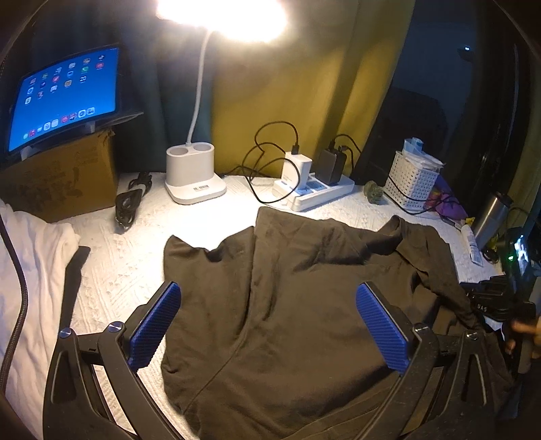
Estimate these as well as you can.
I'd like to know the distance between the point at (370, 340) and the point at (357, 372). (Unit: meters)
Approximately 0.045 meters.

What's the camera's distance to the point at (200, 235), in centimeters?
Approximately 27.4 centimeters.

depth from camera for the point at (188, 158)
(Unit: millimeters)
Approximately 321 millimeters.

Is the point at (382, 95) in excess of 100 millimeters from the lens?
Yes.

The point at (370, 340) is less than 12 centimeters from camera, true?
No.

